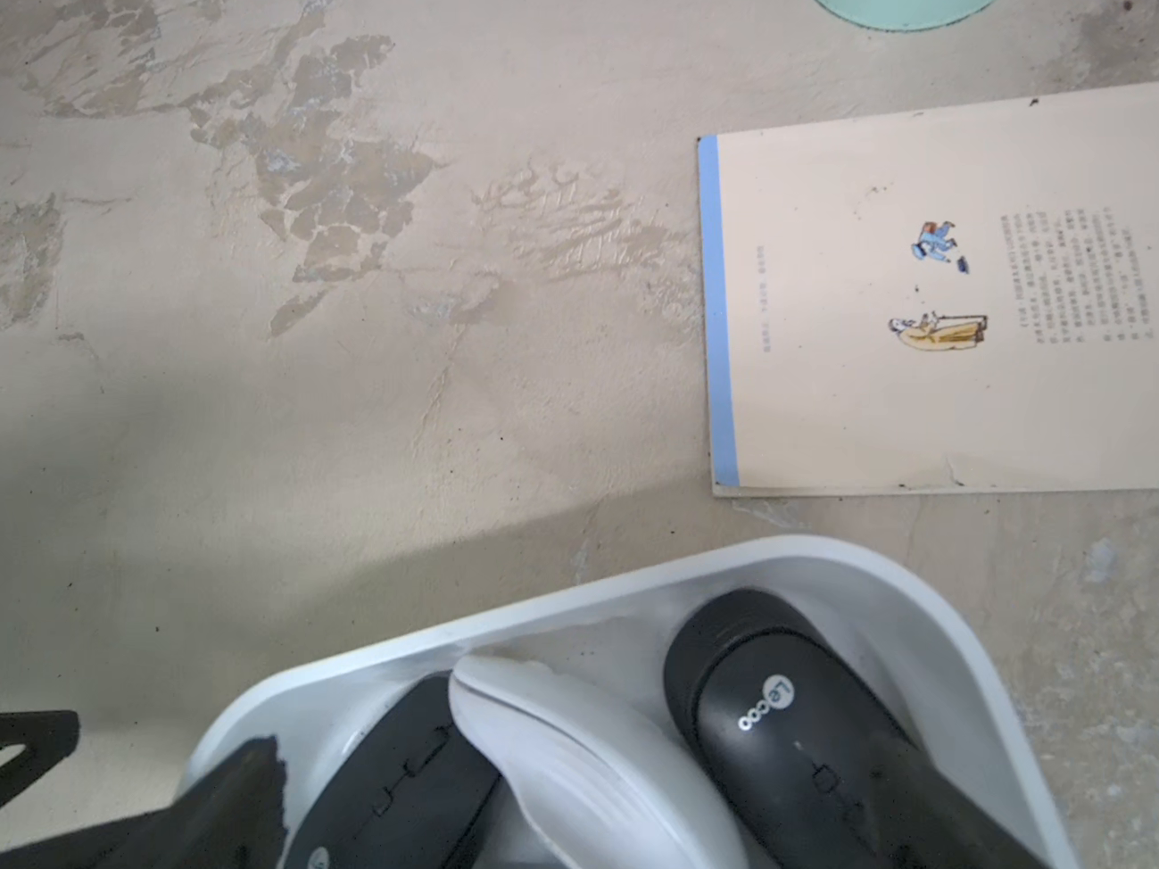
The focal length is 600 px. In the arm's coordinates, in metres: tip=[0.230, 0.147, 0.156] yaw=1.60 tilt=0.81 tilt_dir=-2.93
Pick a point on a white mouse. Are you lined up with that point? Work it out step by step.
White mouse: at (622, 806)
Spot straight below the gripper: (624, 735)
Error right in the picture ≈ 0.000 m
Error up in the picture ≈ -0.015 m
Picture right, in the arm's axes = (cos(yaw), sin(yaw)) = (cos(1.60), sin(1.60)) = (-0.029, 1.000)
Picture up, in the arm's axes = (-sin(yaw), cos(yaw)) = (-1.000, -0.029)
Move = error right · picture right + error up · picture up = 0.000 · (-0.029, 1.000) + (-0.015) · (-1.000, -0.029) = (0.015, 0.000) m
Goal = tip + move = (0.230, 0.147) + (0.015, 0.000) = (0.245, 0.147) m
Distance to move = √(0.015² + 0.000²) = 0.015 m
Lined up (within 0.02 m)? 0.015 < 0.02, so yes
